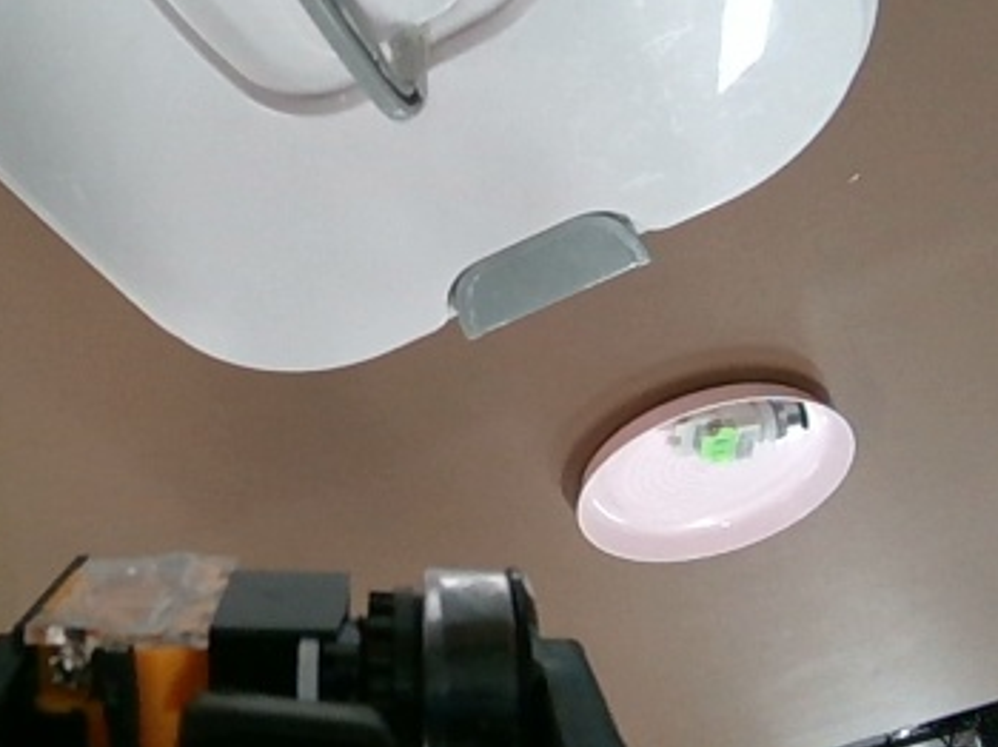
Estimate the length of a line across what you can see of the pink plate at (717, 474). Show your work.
True size: about 18.4 cm
Edges: (576, 517), (852, 425)
Size in the image = sqrt((852 - 576)^2 + (517 - 425)^2) = 291 px
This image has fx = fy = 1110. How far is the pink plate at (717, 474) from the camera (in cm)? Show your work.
Depth = focal length * true size / size in the image = 1110 * 18.4 / 291 = 70.2 cm
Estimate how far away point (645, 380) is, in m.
0.66
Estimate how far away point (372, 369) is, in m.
0.62
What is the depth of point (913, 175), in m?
0.56
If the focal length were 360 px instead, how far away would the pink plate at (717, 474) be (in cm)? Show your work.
Depth = focal length * true size / size in the image = 360 * 18.4 / 291 = 22.8 cm
